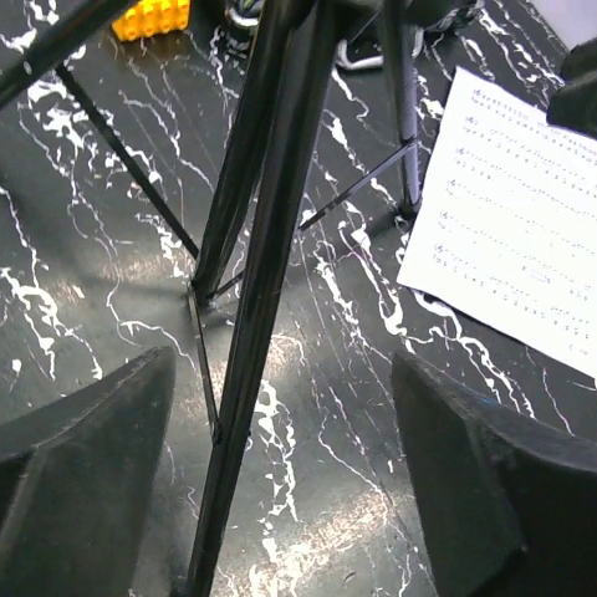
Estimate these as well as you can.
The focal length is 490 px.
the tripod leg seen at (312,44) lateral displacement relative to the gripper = Right by 0.3 inches.
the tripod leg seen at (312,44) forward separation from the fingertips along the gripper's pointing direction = 1.9 inches.
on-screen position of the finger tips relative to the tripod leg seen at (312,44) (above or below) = Below.
